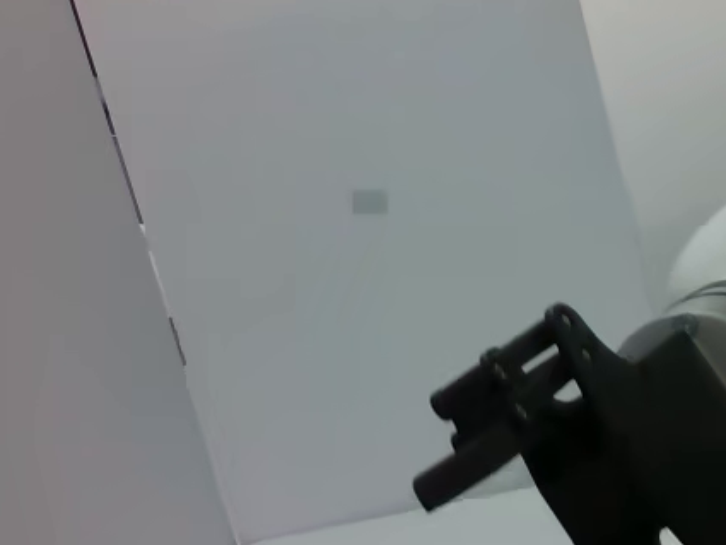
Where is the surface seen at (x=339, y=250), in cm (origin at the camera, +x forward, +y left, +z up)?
(90.3, 2.1, 1.9)

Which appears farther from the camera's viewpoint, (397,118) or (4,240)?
(397,118)

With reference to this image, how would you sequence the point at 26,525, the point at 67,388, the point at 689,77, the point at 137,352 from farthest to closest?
the point at 689,77 > the point at 137,352 > the point at 67,388 > the point at 26,525

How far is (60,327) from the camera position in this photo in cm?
77.3

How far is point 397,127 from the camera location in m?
0.88

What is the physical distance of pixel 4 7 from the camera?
823 millimetres

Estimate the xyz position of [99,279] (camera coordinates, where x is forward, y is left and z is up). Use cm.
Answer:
(84.4, 21.0, -0.6)

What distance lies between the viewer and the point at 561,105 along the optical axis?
0.85 meters

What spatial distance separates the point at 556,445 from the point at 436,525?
48.0cm

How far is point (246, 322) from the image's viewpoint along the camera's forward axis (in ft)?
3.05

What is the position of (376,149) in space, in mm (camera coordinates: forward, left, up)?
(885, -12, 104)

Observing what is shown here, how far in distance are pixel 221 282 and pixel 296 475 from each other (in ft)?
0.61

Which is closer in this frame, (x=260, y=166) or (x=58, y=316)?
(x=58, y=316)

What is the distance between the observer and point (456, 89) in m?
0.86

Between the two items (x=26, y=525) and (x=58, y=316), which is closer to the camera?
(x=26, y=525)

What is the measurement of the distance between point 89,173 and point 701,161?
1.05 m

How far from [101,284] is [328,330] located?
19.6 cm

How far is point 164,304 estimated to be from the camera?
942 mm

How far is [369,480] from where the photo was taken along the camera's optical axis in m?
0.92

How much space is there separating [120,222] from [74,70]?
0.435ft

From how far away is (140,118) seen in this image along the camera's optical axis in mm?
930

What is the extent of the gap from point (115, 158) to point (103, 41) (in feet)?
0.33

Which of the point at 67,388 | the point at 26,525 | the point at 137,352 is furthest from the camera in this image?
the point at 137,352
